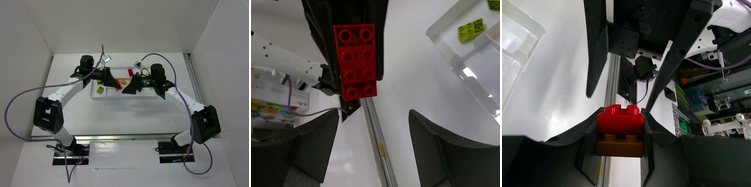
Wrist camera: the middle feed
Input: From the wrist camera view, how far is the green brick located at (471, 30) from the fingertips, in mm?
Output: Around 293 mm.
